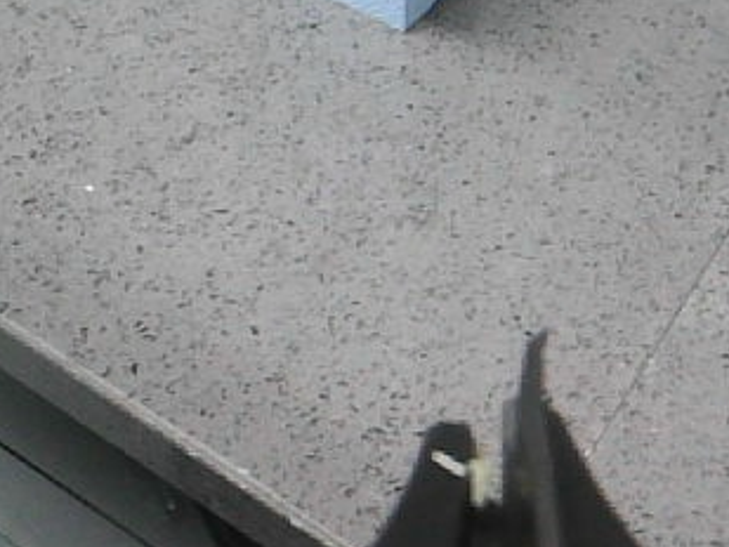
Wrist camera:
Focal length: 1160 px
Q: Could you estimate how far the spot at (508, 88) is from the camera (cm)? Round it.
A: The depth is 40 cm.
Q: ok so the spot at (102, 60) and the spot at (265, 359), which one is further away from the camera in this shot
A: The spot at (102, 60) is the more distant one.
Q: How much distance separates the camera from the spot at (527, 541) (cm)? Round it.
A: 9 cm.
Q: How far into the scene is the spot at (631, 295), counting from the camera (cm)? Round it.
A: Looks like 36 cm.
